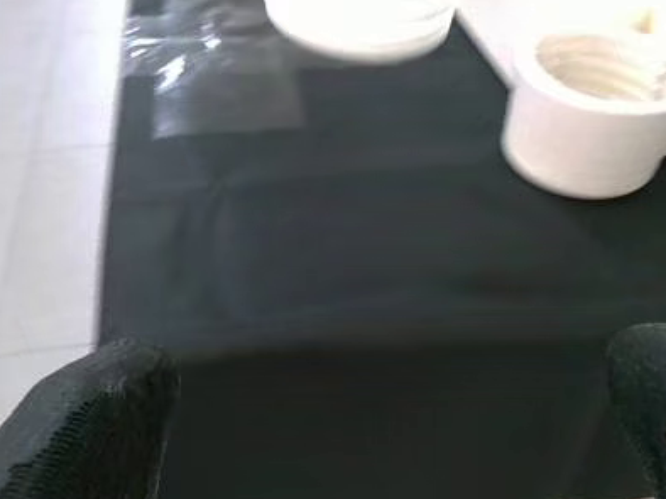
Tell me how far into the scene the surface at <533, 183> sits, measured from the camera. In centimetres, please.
28.5 cm
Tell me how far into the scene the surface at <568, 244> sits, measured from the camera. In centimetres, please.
26.2 cm
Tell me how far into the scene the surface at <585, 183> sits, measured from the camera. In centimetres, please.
26.8 cm
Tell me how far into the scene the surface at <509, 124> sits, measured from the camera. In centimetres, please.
28.2 cm
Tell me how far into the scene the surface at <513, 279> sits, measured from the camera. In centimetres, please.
25.1 cm
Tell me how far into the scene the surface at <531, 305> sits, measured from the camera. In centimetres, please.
24.6 cm
